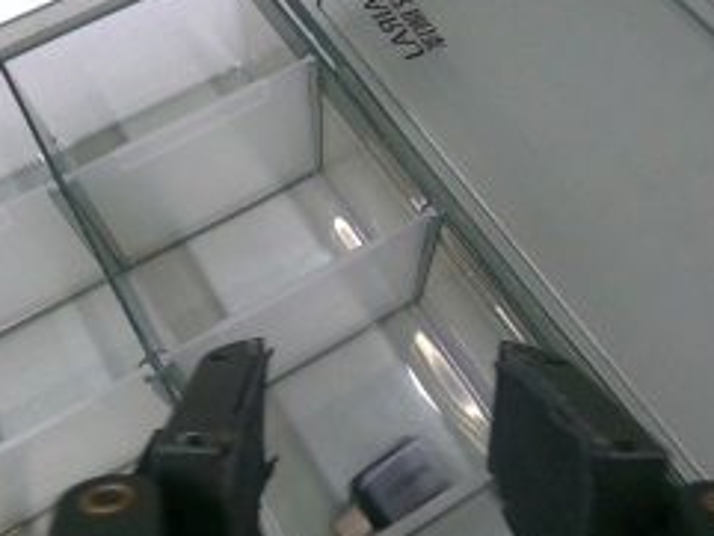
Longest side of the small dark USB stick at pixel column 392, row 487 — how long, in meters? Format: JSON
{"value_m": 0.03}
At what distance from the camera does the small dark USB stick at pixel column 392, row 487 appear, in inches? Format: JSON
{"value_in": 6}
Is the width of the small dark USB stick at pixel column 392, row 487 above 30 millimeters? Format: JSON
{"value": false}
